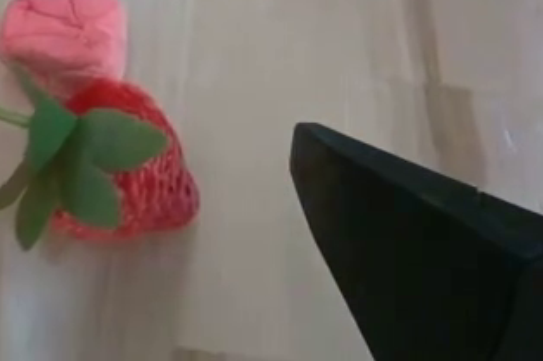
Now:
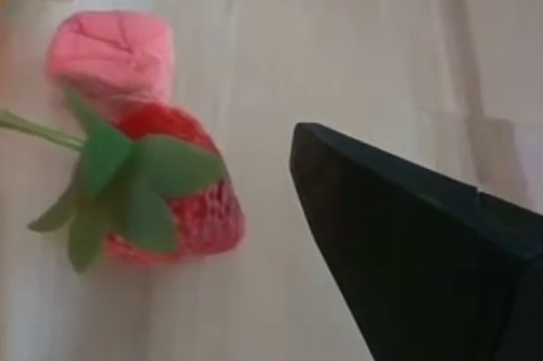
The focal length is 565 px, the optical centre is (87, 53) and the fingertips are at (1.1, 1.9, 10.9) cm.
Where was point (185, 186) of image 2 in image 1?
[129, 159]
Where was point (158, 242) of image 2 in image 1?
[103, 217]
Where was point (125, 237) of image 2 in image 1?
[71, 213]
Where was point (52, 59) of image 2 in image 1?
[2, 37]
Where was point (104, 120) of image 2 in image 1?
[51, 96]
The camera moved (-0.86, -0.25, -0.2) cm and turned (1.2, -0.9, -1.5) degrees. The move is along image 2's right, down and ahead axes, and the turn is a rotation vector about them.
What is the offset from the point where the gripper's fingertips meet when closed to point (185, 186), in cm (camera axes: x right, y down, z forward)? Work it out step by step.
In image 1: (129, 159)
Lens distortion: small
Corrected for the turn = (129, 159) rotated by (-1.2, 0.9, 1.5) degrees = (135, 173)
Shift in x = 135 - 185 = -50 px
Pixels from centre = 135 - 87 = 48 px
Depth = (focal length · move right - pixels from centre · move ahead) / shift = (565 · (-0.86) - 48 · (-0.2)) / (-50) = (-485.9 - (-9.6)) / (-50) = -476.3 / (-50) = 9.5 cm
Right of the camera = (x - centre x) · depth / focal length = (185 - 87) · 9.5 / 565 = 1.6 cm
Down from the camera = (y - centre y) · depth / focal length = (186 - 53) · 9.5 / 565 = 2.2 cm
Offset = (right, down, depth) - fingertips = (1.6, 2.2, 9.5) - (1.1, 1.9, 10.9) = (0.5, 0.3, -1.4) cm
Between the fingers? yes
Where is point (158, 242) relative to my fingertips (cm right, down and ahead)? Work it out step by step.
In image 1: (103, 217)
Lens distortion: small
Corrected for the turn = (103, 217) rotated by (-1.2, 0.9, 1.5) degrees = (108, 230)
Shift in x = 108 - 158 = -50 px
Pixels from centre = 108 - 87 = 21 px
Depth = (focal length · move right - pixels from centre · move ahead) / shift = (565 · (-0.86) - 21 · (-0.2)) / (-50) = (-485.9 - (-4.2)) / (-50) = -481.7 / (-50) = 9.6 cm
Right of the camera = (x - centre x) · depth / focal length = (158 - 87) · 9.6 / 565 = 1.2 cm
Down from the camera = (y - centre y) · depth / focal length = (242 - 53) · 9.6 / 565 = 3.2 cm
Offset = (right, down, depth) - fingertips = (1.2, 3.2, 9.6) - (1.1, 1.9, 10.9) = (0.1, 1.3, -1.3) cm
Between the fingers? yes
